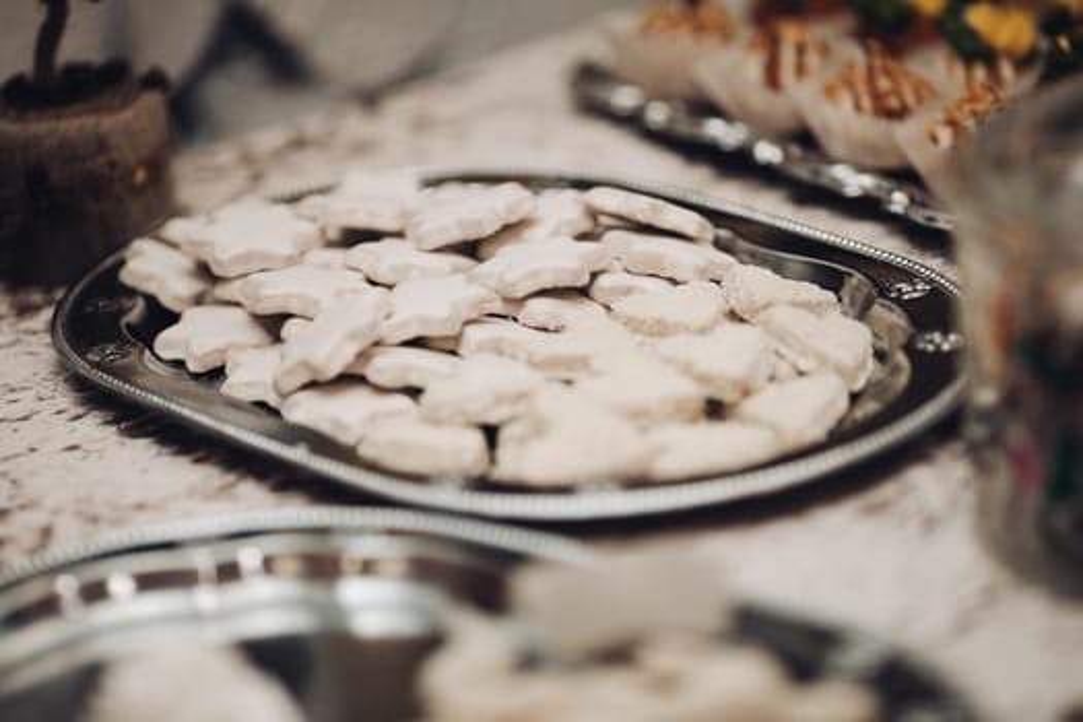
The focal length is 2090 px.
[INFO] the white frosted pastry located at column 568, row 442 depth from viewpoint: 74 centimetres.
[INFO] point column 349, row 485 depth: 75 centimetres.
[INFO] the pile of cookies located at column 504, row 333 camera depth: 82 centimetres.
